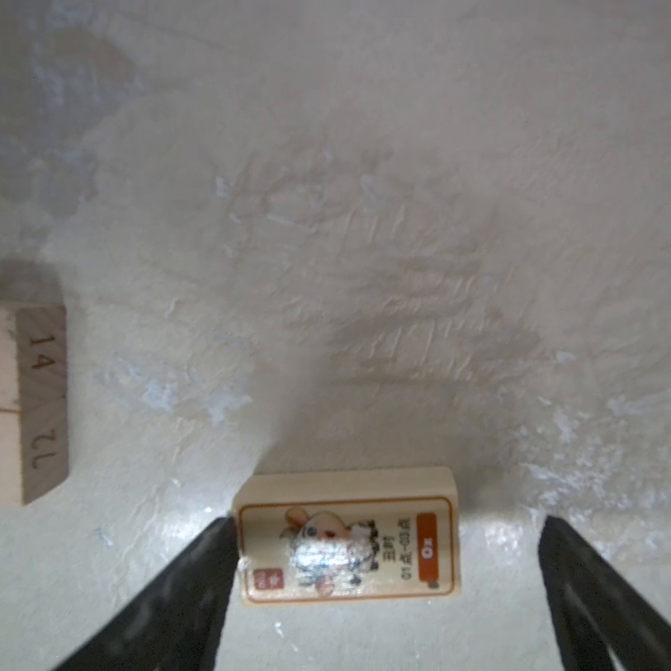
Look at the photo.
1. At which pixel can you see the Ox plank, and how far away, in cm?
346,537, 10 cm
